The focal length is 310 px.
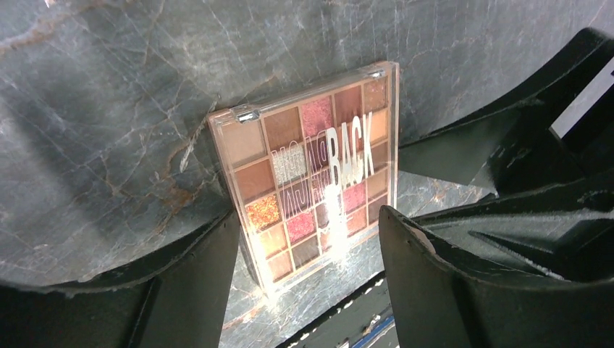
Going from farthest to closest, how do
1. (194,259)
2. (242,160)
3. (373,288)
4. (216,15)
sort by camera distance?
(373,288), (242,160), (216,15), (194,259)

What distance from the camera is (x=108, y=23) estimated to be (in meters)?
0.10

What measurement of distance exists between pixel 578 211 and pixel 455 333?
0.271 ft

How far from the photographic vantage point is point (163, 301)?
0.07m

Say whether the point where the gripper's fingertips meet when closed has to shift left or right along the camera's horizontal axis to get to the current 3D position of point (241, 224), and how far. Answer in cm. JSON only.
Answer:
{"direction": "left", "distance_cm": 3.2}

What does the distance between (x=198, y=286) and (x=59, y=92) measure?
0.07 metres

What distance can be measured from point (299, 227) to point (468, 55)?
163 millimetres

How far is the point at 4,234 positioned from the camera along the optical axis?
4.06 inches

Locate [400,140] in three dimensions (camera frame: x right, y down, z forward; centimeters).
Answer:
(5.7, -2.3, 20.5)

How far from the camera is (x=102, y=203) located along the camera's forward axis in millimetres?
116

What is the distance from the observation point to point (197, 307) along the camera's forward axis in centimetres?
9.3

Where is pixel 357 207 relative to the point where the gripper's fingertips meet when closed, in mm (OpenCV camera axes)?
(30, 2, 47)

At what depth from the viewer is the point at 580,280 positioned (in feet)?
0.43

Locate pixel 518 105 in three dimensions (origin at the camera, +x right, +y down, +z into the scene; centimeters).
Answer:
(11.0, -3.7, 16.6)

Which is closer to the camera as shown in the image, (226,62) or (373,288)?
(226,62)

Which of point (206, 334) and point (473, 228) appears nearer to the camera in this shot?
point (206, 334)

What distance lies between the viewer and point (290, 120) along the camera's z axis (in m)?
0.14

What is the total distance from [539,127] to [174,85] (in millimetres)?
187

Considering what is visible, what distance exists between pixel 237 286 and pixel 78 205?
0.09 m

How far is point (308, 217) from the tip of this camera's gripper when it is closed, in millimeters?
25

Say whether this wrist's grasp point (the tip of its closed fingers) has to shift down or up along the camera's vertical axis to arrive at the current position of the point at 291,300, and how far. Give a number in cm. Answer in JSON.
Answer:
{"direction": "down", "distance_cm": 6.2}

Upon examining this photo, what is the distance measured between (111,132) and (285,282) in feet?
0.41

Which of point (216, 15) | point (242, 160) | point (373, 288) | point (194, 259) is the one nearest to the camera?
point (194, 259)

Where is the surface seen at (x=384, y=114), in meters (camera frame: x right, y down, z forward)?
(0.041, -0.035, 0.179)

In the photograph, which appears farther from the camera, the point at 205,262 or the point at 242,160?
the point at 242,160

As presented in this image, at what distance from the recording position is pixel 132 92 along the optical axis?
10.9 centimetres

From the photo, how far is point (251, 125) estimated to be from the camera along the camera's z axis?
0.14 metres
